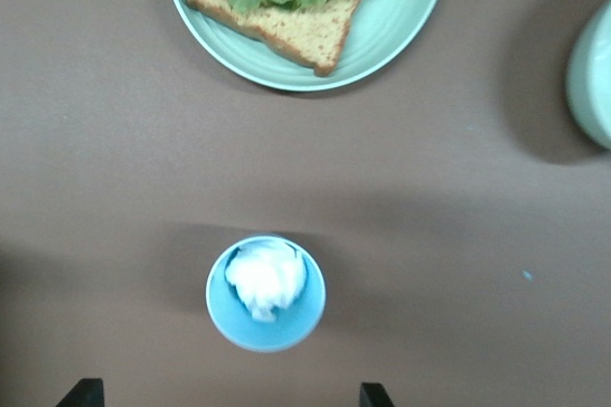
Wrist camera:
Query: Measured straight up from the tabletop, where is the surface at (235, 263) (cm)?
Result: 3.5
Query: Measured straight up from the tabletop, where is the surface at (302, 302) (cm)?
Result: 5.2
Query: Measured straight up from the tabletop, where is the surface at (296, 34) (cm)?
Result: 2.5
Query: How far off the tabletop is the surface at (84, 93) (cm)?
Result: 0.0
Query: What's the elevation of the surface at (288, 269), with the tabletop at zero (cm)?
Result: 4.6
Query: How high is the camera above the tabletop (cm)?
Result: 35.2
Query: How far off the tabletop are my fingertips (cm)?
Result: 20.2
